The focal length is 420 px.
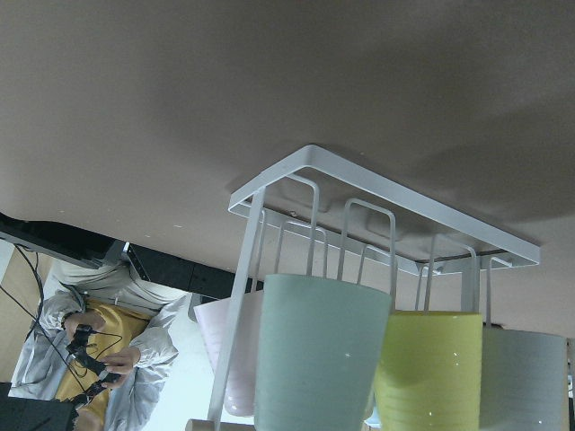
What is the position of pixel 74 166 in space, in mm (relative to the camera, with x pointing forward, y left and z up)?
(356, 182, 44)

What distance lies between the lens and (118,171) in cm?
34.6

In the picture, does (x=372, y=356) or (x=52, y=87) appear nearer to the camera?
(x=372, y=356)

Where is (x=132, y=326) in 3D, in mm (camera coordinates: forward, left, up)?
(1555, 578, -404)

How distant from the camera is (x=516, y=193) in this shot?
257mm

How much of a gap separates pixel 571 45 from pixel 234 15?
4.86 inches

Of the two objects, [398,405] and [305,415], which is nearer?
[305,415]

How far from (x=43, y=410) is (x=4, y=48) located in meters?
1.081

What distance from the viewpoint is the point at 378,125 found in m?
0.214

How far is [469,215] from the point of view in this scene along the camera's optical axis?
0.983 ft

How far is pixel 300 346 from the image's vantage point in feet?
0.678

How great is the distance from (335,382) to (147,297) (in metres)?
1.489

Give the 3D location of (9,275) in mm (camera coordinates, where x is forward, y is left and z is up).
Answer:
(1013, 677, -139)

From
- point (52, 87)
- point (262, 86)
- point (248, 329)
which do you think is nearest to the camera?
point (262, 86)

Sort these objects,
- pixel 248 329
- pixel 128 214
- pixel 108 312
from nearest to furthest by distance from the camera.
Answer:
pixel 248 329, pixel 128 214, pixel 108 312

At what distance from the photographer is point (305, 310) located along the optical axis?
0.209m

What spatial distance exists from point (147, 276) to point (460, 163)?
20.34 inches

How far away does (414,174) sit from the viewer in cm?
25.7

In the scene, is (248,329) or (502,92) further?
(248,329)

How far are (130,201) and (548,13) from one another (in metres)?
0.380

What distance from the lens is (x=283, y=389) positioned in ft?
0.684

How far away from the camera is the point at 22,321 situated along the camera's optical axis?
1.021 meters

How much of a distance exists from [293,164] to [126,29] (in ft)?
0.374
